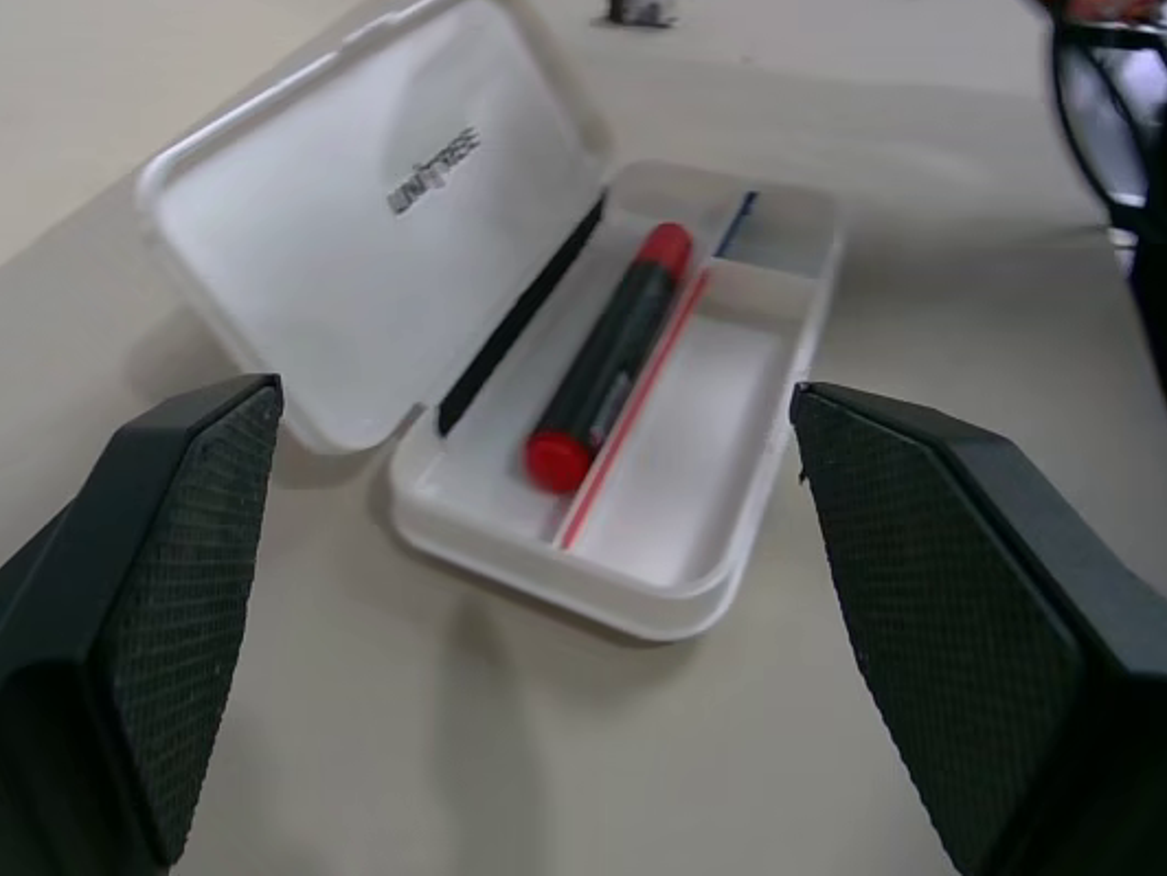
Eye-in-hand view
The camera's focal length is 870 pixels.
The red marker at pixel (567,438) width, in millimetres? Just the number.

17

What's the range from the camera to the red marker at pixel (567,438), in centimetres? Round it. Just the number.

22

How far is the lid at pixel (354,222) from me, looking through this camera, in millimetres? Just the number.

238

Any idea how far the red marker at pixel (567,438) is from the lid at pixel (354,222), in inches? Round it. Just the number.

3

